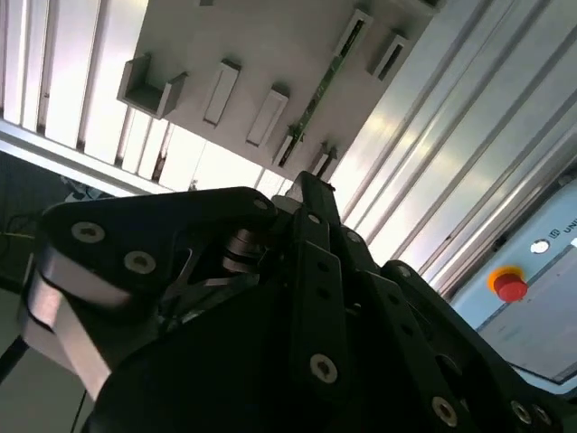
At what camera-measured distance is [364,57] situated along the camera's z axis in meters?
0.297

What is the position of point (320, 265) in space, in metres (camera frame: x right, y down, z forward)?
(0.009, 0.013, 0.098)

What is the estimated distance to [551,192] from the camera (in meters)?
0.348

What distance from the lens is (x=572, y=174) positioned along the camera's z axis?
0.340 metres

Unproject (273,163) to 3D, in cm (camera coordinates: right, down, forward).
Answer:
(-1.4, -4.9, 32.7)

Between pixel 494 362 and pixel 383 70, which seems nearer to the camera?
pixel 494 362

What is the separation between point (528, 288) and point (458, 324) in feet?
1.177

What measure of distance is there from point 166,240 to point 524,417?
91 mm

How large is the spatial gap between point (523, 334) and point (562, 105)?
0.270 metres

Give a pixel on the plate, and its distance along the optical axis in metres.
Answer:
(271, 36), 0.291 metres

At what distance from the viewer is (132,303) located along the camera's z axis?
0.228 feet

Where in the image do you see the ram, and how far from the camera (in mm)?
[322,94], 312 mm

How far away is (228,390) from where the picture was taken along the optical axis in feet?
0.204

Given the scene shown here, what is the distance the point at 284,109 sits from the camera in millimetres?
322

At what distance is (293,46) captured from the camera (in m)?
0.295

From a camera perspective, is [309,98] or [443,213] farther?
[443,213]

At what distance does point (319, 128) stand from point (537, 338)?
37.3 centimetres

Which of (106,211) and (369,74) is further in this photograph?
(369,74)

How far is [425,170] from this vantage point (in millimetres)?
357
